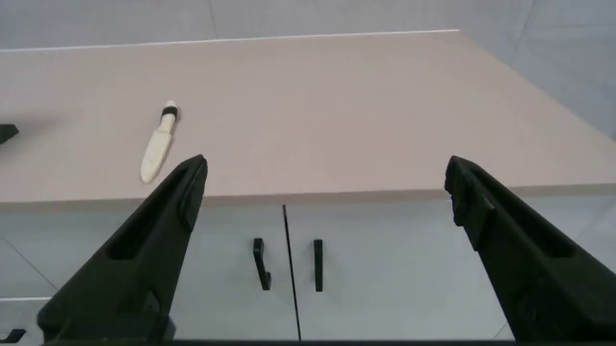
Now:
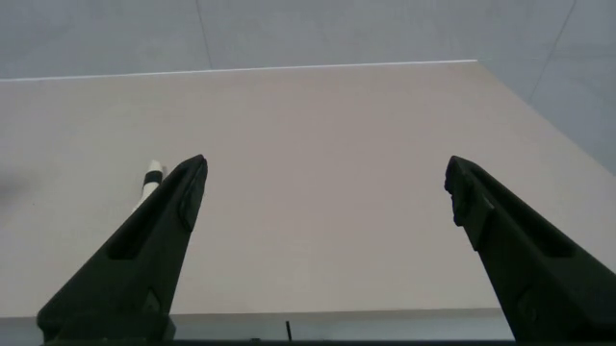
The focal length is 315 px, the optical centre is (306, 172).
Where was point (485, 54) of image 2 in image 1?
[466, 26]
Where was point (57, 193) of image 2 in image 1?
[83, 126]
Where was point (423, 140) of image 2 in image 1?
[405, 82]
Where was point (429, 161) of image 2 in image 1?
[411, 95]
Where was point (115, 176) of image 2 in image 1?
[134, 113]
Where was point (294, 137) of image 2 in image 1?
[291, 83]
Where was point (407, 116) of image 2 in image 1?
[392, 66]
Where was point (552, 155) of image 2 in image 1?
[519, 89]
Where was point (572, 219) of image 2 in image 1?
[532, 129]
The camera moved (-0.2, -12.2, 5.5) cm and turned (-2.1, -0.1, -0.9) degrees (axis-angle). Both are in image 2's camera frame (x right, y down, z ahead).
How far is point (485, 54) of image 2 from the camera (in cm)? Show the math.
Match in image 1: (466, 26)
Lens distortion: small
With the camera's turn undone = (466, 26) rotated by (2.1, 0.1, 0.9) degrees = (472, 14)
Disparity in y = 14 - 54 = -40 px
Pixels from centre = 14 - 172 = -158 px
Depth = (focal length * move down - pixels from centre * move ahead) / disparity = (315 * (-12.2) - (-158) * 5.5) / (-40) = (-3843 - (-869)) / (-40) = -2974 / (-40) = 74.3 cm
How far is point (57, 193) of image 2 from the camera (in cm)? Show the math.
Match in image 1: (83, 126)
Lens distortion: small
With the camera's turn undone = (83, 126) rotated by (2.1, 0.1, 0.9) degrees = (83, 111)
Disparity in y = 111 - 193 = -82 px
Pixels from centre = 111 - 172 = -61 px
Depth = (focal length * move down - pixels from centre * move ahead) / disparity = (315 * (-12.2) - (-61) * 5.5) / (-82) = (-3843 - (-335.5)) / (-82) = -3507.5 / (-82) = 42.8 cm
